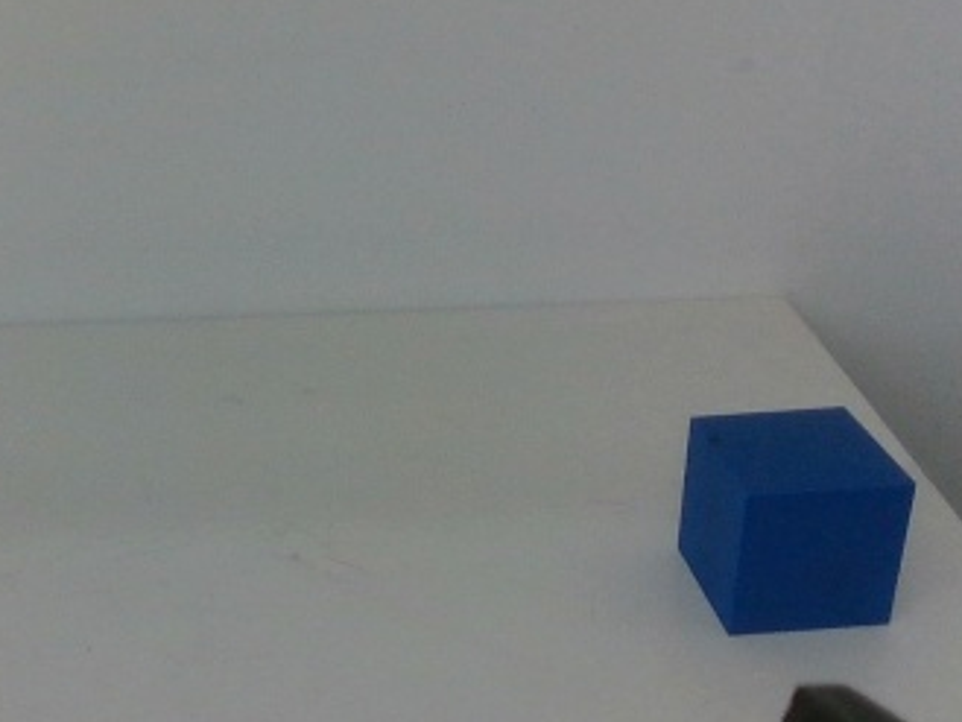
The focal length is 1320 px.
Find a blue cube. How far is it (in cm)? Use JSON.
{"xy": [796, 489], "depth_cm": 37.7}
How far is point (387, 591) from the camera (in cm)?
43.2
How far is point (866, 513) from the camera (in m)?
0.381
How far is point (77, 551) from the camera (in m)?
0.464
